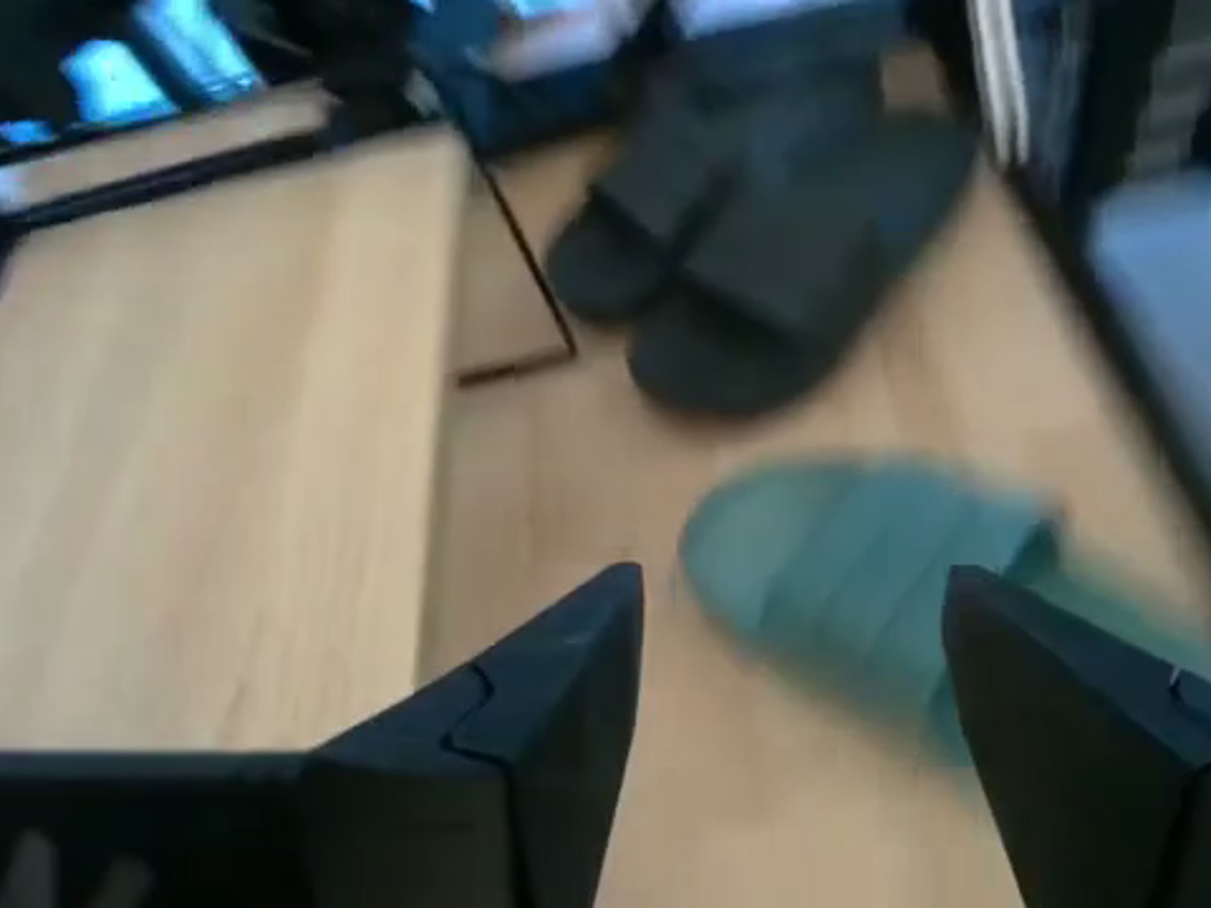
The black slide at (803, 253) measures 8.7 centimetres across.
